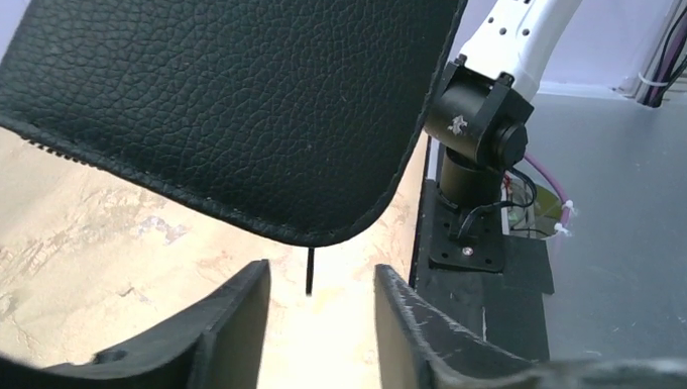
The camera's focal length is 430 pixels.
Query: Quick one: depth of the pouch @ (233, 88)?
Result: About 8.8 cm.
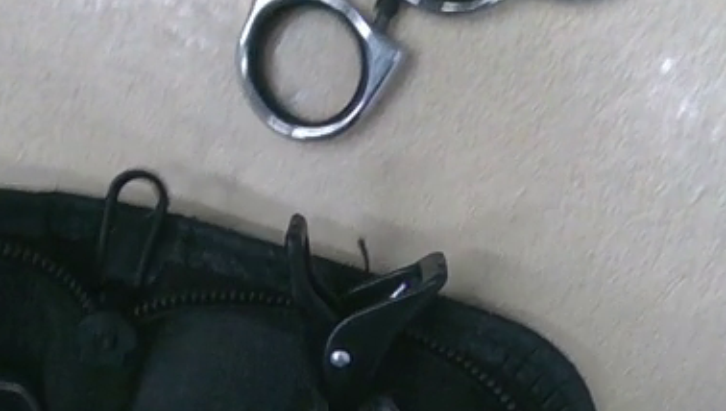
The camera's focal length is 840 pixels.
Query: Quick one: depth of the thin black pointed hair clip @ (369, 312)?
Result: About 13.4 cm.
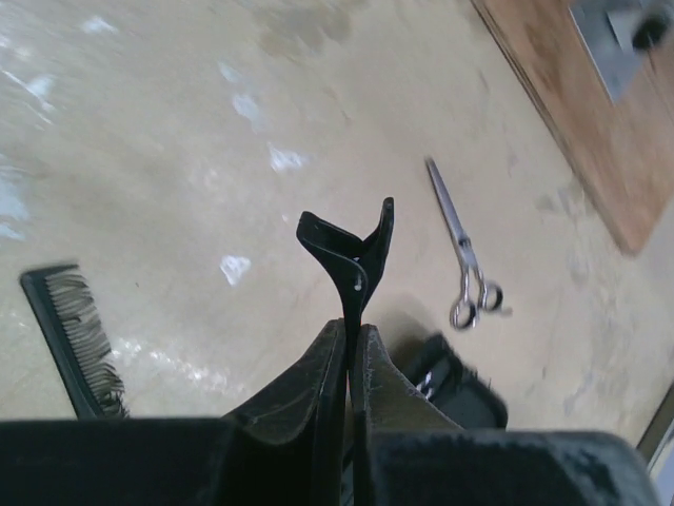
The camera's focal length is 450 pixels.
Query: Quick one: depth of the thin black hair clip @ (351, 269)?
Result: About 12.1 cm.
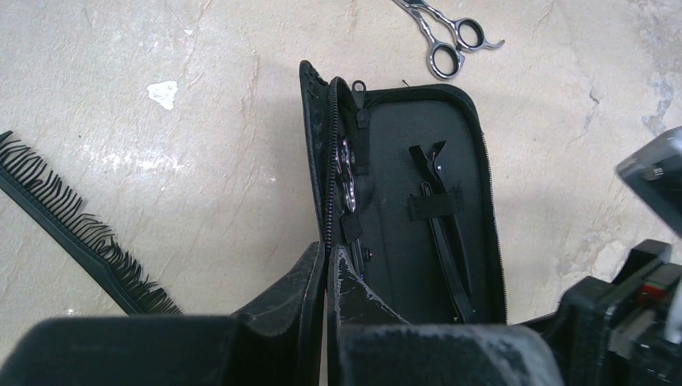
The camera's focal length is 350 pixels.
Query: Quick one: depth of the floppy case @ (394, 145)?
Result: About 24.3 cm.
